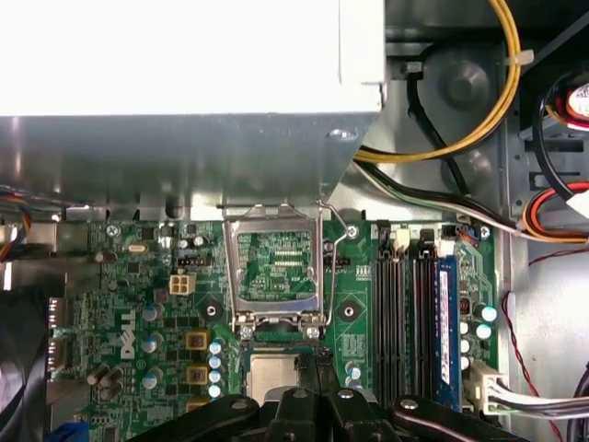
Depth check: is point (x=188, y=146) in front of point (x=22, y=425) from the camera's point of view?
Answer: yes
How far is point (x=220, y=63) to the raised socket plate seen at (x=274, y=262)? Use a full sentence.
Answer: The vector from point (x=220, y=63) to the raised socket plate seen at (x=274, y=262) has a length of 14.8 cm.
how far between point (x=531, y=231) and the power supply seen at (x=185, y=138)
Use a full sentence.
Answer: The straight-line distance between point (x=531, y=231) and the power supply seen at (x=185, y=138) is 17.7 cm.
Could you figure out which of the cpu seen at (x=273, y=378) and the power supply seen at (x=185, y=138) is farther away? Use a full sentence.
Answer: Of the cpu seen at (x=273, y=378) and the power supply seen at (x=185, y=138), the more distant from the viewpoint is the cpu.
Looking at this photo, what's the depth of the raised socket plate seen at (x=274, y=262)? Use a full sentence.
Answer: The camera is separated from the raised socket plate seen at (x=274, y=262) by 20.2 cm.
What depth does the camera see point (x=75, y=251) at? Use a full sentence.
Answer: The camera depth at point (x=75, y=251) is 18.9 cm.
